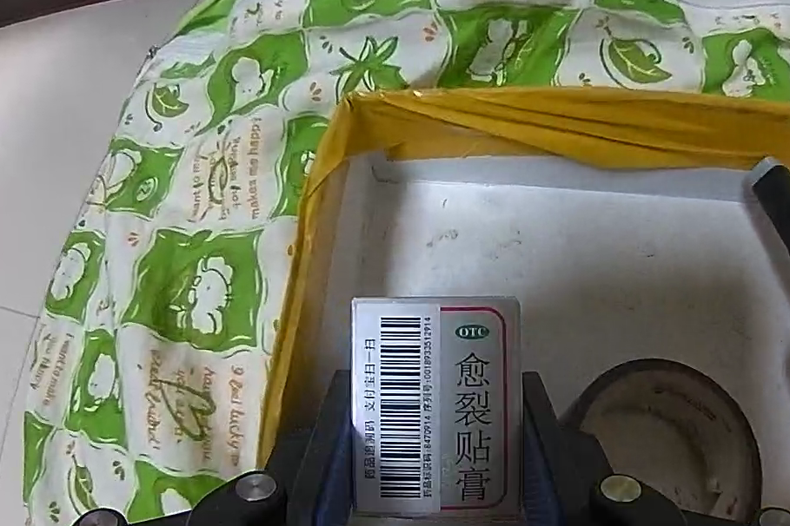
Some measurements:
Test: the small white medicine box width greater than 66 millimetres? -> nope
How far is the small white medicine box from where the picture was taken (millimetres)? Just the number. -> 99
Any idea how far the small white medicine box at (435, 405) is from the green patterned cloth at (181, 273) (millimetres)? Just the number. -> 103
